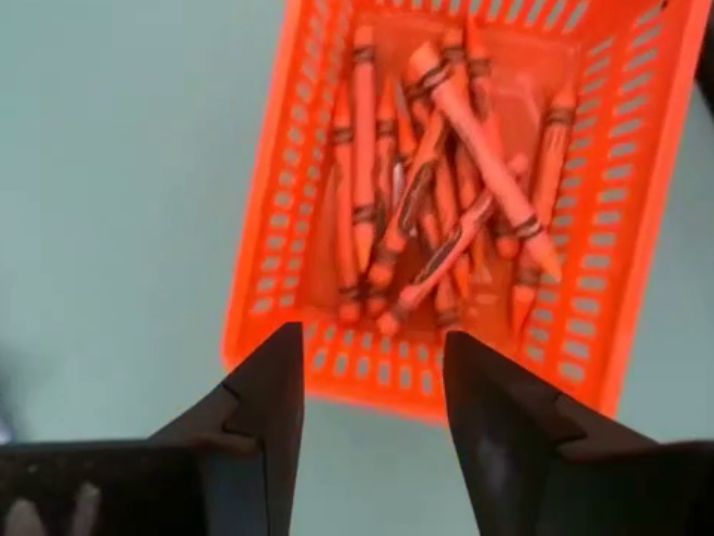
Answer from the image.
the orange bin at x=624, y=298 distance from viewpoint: 13.6 cm
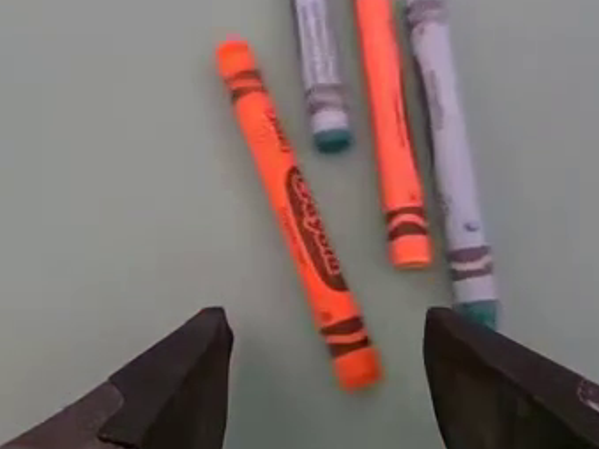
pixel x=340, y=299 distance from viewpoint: 11.8 cm
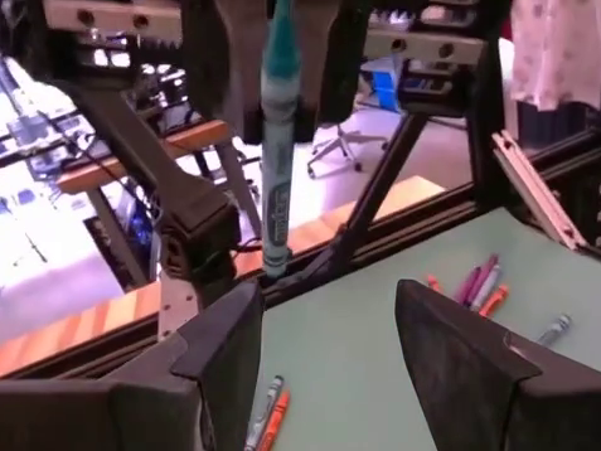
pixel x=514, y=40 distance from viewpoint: 212.8 cm
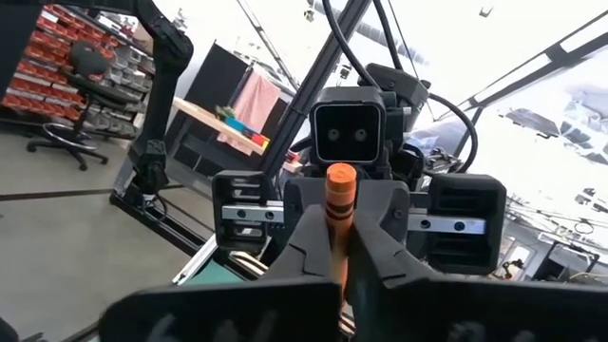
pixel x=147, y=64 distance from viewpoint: 362.0 cm
